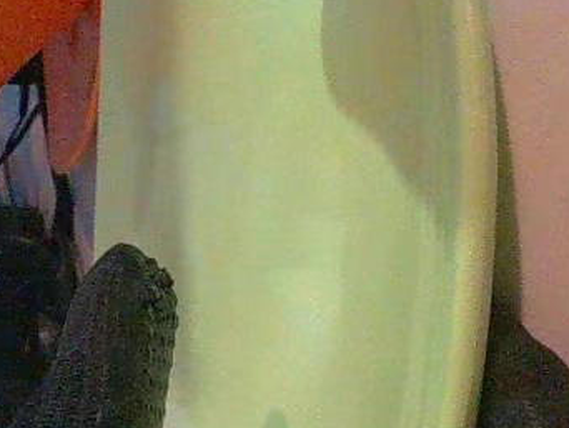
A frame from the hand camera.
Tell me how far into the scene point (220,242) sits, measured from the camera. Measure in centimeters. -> ~17.7 centimeters
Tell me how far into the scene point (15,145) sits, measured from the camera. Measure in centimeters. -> ~53.2 centimeters
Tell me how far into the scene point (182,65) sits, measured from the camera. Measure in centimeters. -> ~19.1 centimeters
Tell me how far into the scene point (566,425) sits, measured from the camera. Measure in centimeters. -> ~6.9 centimeters
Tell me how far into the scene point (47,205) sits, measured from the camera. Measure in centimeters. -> ~50.9 centimeters
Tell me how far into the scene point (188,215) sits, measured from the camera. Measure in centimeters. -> ~19.6 centimeters
